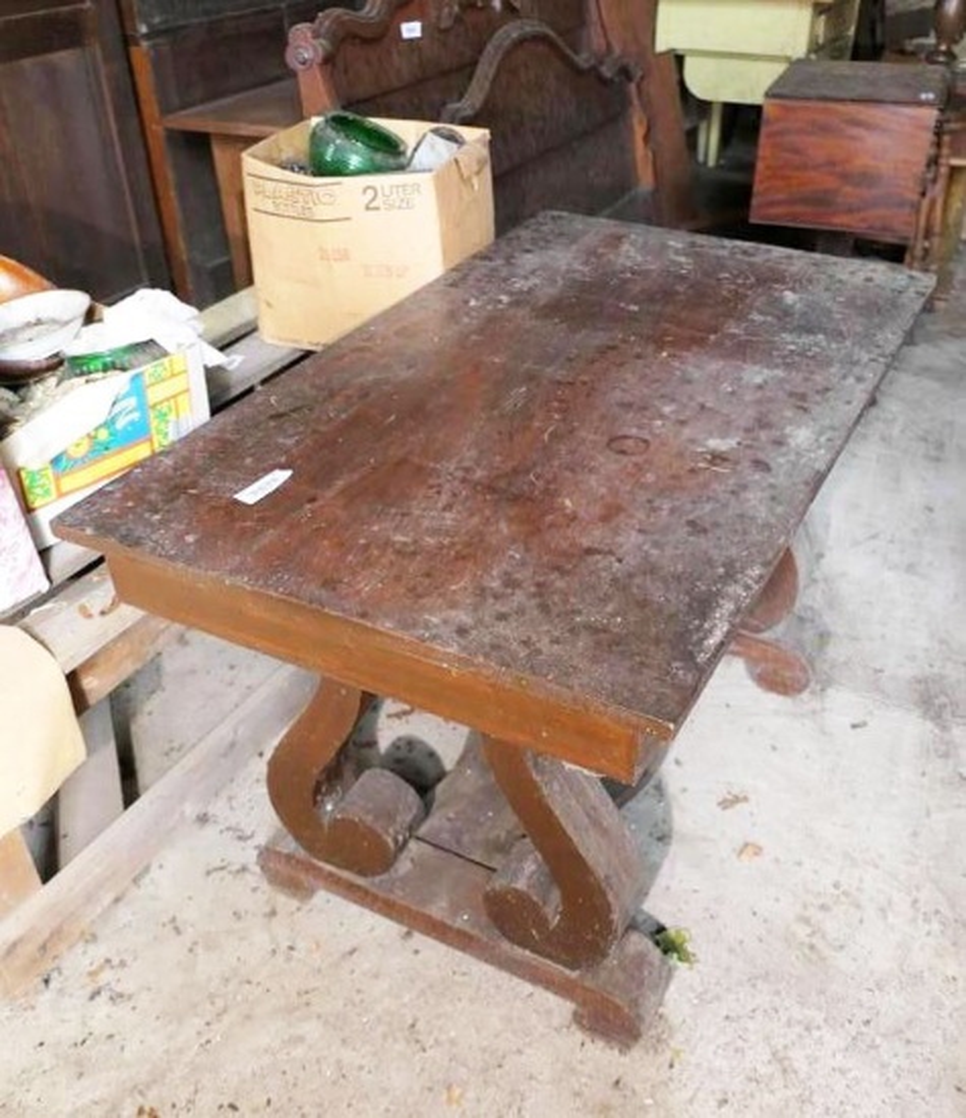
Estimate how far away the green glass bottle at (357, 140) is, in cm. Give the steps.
Edges: (308, 145), (406, 146)
Real span ≈ 16.8 cm
Span in the image = √((406 - 308)² + (146 - 145)²) = 98 px
Focal length ≈ 1080 px
Distance from the camera = focal length · real span / span in the image = 1080 · 16.8 / 98 = 185.1 cm
